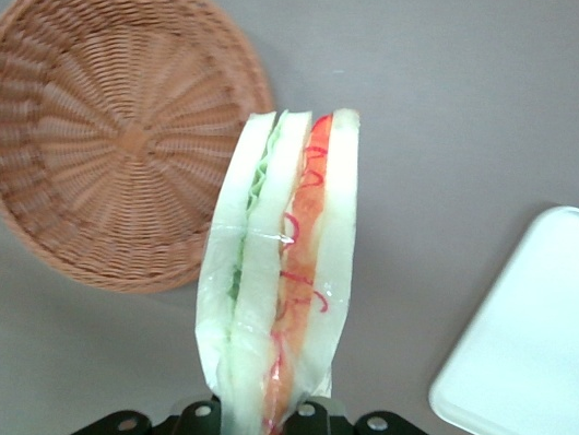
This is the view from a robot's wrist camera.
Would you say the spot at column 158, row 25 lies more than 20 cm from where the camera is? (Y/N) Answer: Y
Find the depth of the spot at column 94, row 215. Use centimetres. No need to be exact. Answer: 45
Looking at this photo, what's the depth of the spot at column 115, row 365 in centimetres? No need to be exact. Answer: 50
